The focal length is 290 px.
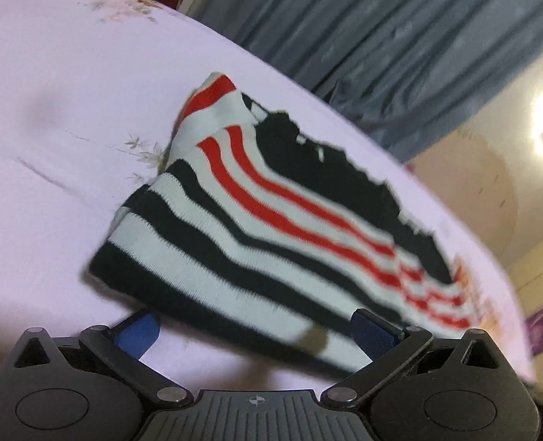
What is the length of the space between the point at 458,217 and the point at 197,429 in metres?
2.187

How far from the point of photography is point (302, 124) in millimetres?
346

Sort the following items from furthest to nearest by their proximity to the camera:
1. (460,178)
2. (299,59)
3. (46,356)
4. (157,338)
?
(460,178), (299,59), (157,338), (46,356)

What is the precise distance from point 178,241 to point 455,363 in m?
0.128

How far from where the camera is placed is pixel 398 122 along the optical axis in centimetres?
133.7

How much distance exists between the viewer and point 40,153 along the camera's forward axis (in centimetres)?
12.1

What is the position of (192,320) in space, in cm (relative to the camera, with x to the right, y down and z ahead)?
(-3.7, 4.6, 12.5)

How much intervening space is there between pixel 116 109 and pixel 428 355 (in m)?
0.232

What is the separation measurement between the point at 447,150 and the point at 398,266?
1.605 meters

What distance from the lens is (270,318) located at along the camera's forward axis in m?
0.149

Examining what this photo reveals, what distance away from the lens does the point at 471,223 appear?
5.833 feet

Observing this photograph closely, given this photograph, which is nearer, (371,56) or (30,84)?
(30,84)

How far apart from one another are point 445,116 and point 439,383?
1.599 m

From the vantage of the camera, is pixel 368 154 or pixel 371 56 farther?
pixel 371 56

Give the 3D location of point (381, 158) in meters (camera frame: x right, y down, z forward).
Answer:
(0.201, -0.114, 0.498)

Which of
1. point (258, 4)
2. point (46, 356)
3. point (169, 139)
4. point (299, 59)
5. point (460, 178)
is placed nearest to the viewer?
point (46, 356)

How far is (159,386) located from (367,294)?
187 millimetres

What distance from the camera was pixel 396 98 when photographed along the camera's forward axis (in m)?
1.232

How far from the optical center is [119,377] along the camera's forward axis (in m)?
0.063

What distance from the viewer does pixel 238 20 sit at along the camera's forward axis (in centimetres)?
115.1

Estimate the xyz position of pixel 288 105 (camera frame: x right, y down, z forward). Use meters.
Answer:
(0.024, -0.153, 0.363)

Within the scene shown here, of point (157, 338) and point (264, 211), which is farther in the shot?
point (264, 211)

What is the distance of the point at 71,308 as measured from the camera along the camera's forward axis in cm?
9.3
